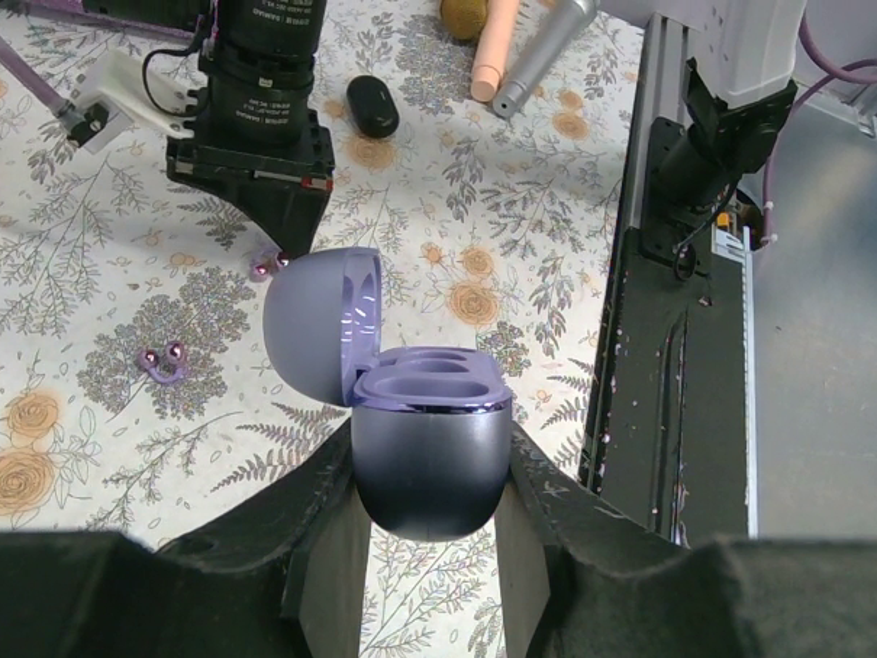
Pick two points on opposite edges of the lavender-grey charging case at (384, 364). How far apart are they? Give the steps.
Real size: about 5.3 cm
Opposite edges: (313, 254), (485, 521)
Apparent size = sqrt((485 - 313)^2 + (521 - 254)^2) = 318 px
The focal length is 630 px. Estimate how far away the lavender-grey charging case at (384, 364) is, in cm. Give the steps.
Distance from the camera = focal length * real size / apparent size = 630 * 5.3 / 318 = 10.5 cm
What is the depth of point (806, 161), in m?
0.713
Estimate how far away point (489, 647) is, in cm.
37.9
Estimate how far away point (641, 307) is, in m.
0.539
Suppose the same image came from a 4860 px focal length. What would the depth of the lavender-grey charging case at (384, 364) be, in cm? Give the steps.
Distance from the camera = focal length * real size / apparent size = 4860 * 5.3 / 318 = 81.0 cm
